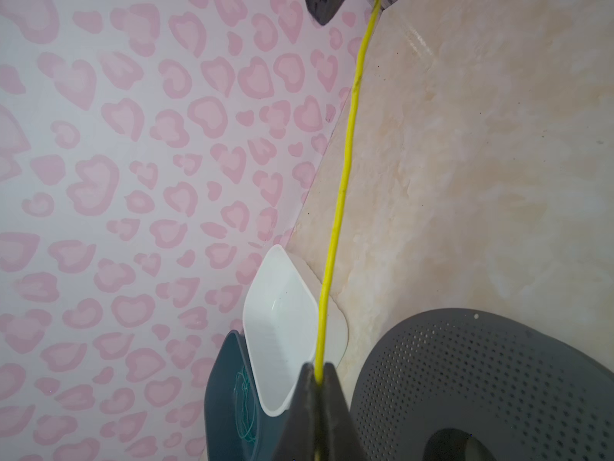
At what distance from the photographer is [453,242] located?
0.896ft

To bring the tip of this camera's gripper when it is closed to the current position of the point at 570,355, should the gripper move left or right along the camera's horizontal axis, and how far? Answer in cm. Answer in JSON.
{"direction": "right", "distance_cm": 13.7}

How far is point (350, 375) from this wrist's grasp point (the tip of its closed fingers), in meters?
0.272

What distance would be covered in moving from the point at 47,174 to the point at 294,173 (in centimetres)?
43.2

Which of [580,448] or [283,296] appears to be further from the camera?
[283,296]

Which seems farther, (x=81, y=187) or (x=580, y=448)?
(x=81, y=187)

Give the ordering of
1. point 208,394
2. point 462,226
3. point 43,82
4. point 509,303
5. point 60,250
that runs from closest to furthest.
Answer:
point 509,303
point 462,226
point 43,82
point 60,250
point 208,394

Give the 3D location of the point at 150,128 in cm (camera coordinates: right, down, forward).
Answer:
(-28.4, -17.4, 48.1)

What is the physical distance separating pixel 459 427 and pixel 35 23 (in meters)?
0.689

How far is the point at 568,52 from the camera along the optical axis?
238 millimetres

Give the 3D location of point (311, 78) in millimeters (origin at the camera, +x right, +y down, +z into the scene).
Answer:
(10, -317, 577)

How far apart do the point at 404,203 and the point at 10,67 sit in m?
0.607

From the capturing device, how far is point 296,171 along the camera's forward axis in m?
0.609

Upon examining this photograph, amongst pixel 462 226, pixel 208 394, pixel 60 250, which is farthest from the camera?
pixel 208 394

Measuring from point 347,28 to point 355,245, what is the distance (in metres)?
0.490

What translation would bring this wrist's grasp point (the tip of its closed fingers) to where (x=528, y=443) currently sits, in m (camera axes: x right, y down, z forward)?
(0.117, 0.056, 0.040)

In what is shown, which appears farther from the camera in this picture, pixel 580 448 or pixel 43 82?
pixel 43 82

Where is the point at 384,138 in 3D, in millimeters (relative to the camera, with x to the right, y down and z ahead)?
(130, -143, 426)

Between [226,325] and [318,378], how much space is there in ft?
1.943

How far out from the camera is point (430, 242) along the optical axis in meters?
0.296

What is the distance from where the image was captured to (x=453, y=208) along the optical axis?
0.286 meters

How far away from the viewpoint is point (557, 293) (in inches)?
7.55

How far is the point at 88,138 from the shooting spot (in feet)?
1.481

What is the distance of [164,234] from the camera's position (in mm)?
527

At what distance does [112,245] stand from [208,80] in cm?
34.2

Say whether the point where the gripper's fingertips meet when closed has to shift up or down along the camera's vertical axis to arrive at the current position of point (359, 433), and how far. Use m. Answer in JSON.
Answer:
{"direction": "down", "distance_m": 0.111}

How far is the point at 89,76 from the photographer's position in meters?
0.435
